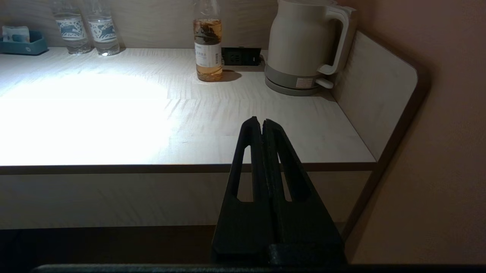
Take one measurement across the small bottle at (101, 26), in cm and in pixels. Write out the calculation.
Real size ~ 6.2 cm
Edges: (90, 29), (113, 23)
Apparent size = sqrt((113 - 90)**2 + (29 - 23)**2) = 24 px
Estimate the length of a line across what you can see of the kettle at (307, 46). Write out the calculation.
Real size ~ 16.6 cm
Edges: (269, 41), (348, 53)
Apparent size = sqrt((348 - 269)**2 + (53 - 41)**2) = 80 px
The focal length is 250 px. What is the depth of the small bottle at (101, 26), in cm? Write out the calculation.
Depth = focal length * real size / apparent size = 250 * 6.2 / 24 = 64.6 cm
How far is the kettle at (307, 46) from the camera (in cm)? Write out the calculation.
Depth = focal length * real size / apparent size = 250 * 16.6 / 80 = 51.9 cm
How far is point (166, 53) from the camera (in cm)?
73.6
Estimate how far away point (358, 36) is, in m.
0.444
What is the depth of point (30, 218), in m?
0.424
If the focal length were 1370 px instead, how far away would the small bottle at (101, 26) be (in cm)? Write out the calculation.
Depth = focal length * real size / apparent size = 1370 * 6.2 / 24 = 353.9 cm
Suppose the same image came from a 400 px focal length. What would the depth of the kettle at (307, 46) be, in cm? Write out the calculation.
Depth = focal length * real size / apparent size = 400 * 16.6 / 80 = 83.0 cm
